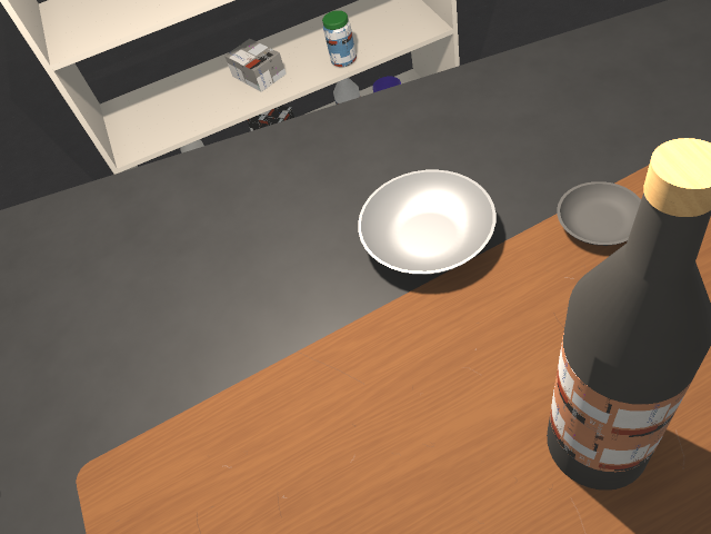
Question: Could you estimate how far the bottle at (636, 329) is from the camera?
A. 7.6 inches B. 12.5 inches
Answer: B. 12.5 inches

Question: Does the camera see point (464, 194) from a shorter distance than point (620, 414)?
A. No B. Yes
Answer: A. No

Question: From where this photo was taken, how far away is the bowl at (427, 221)?
A. 49.4 inches B. 94.3 inches C. 25.9 inches
Answer: C. 25.9 inches

